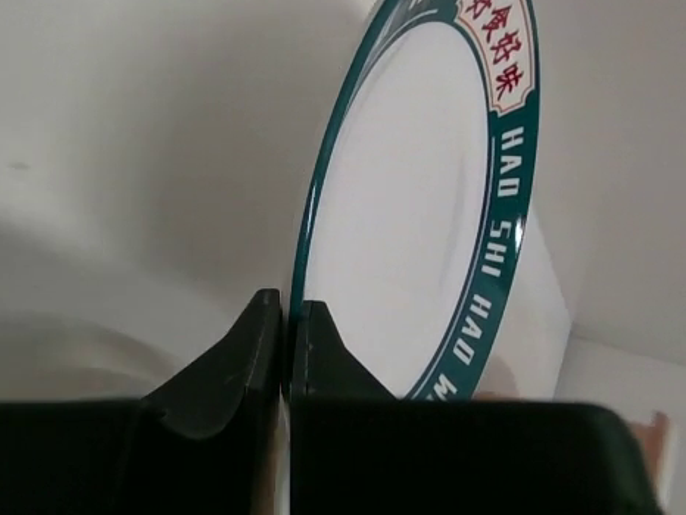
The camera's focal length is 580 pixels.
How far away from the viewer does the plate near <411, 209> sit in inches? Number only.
8.9
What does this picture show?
A wrist-camera view shows dark gripper jaws at the edge of a white plate with a teal rim and printed lettering, against a pale, blurry background.
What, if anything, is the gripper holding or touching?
It is gripping the rim of a plate between its two jaws.
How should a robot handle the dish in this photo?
Grip it gently but firmly by the rim and avoid knocking it against anything, since it could slip or break.
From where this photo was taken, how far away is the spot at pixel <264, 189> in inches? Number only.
9.6
